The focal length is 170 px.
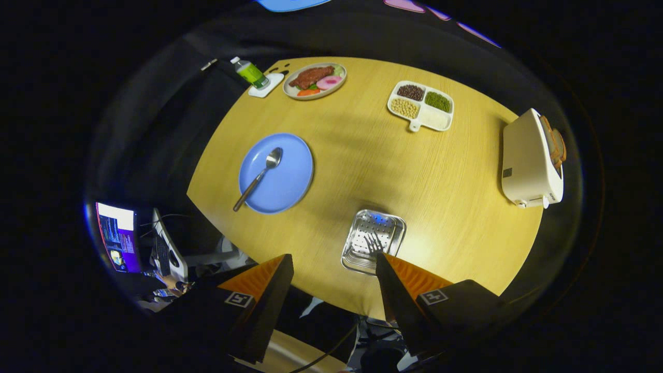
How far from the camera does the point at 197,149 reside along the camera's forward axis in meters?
0.728

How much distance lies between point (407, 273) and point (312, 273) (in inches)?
10.40

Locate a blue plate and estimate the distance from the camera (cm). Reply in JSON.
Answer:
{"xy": [290, 179], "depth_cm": 35.6}

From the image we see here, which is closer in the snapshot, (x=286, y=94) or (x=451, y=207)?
(x=451, y=207)

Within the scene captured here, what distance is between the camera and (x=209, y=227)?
105.2 cm

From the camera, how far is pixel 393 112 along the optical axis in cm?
32.2

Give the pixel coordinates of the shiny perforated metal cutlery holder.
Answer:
(349,247)

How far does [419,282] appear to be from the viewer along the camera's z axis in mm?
86

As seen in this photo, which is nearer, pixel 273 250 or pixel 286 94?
pixel 273 250

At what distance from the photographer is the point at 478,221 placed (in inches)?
9.63

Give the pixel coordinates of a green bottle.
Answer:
(249, 73)

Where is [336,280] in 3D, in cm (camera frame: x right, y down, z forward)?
(0.3, 19.9, 29.7)

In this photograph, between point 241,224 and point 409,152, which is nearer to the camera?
point 409,152

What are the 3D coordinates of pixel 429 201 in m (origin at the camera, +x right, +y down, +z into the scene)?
(0.173, 0.018, 0.281)

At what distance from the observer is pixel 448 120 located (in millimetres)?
285

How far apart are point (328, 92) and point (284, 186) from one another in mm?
302

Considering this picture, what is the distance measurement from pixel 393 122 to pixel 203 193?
1.986 feet

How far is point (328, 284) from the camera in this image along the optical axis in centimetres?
30.0

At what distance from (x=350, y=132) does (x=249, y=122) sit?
333 mm

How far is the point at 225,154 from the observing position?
1.437 ft

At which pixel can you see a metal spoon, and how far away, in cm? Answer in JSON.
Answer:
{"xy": [256, 180], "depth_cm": 36.0}

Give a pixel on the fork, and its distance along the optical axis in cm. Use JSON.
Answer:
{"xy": [374, 242], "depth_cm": 28.2}

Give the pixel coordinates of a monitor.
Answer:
(119,235)
